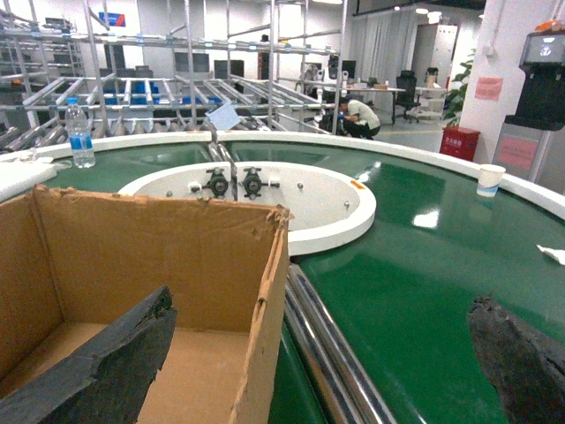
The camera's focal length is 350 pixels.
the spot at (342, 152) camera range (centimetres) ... 149.1
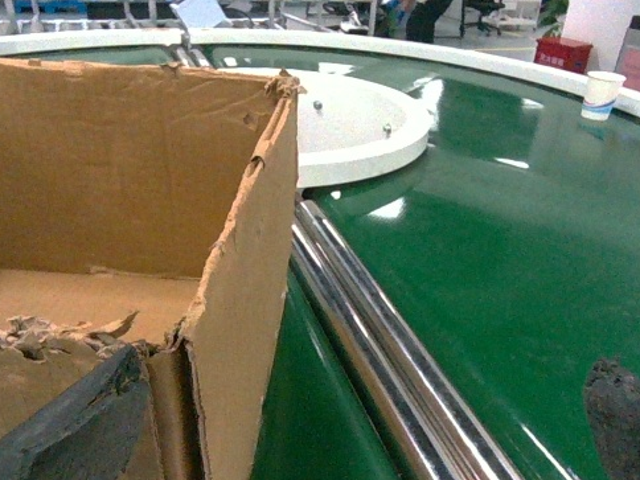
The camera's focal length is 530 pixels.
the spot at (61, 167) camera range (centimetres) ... 44.7
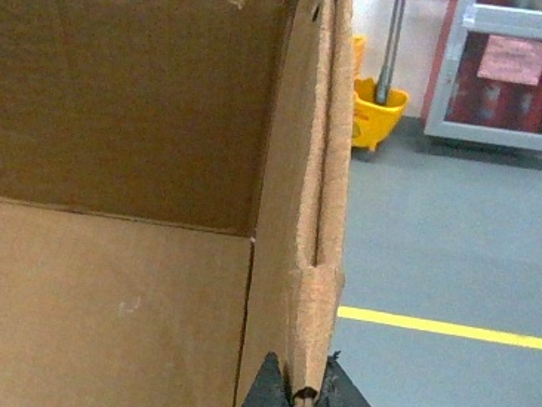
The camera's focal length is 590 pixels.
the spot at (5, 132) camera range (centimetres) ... 29.4
